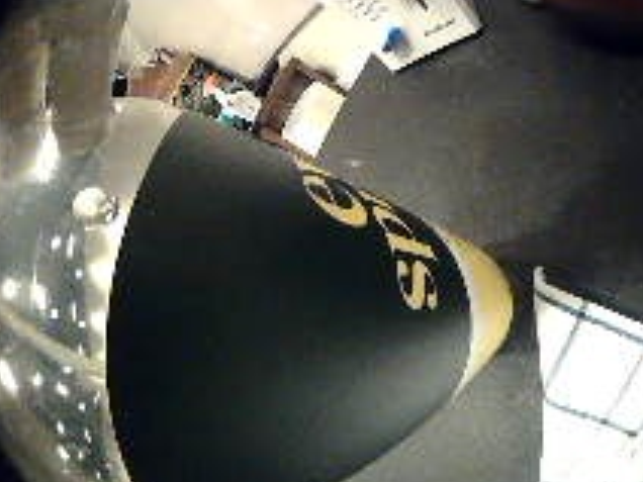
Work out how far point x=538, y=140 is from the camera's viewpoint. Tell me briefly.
About 0.119 m from the camera.

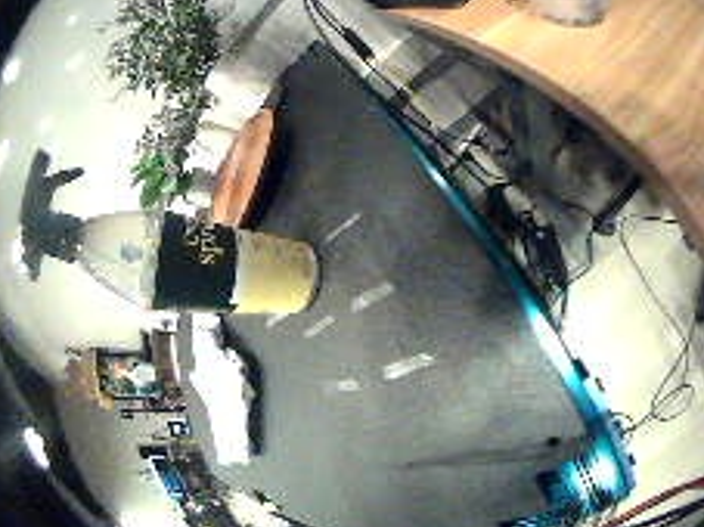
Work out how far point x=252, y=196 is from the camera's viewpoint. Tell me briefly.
About 0.318 m from the camera.

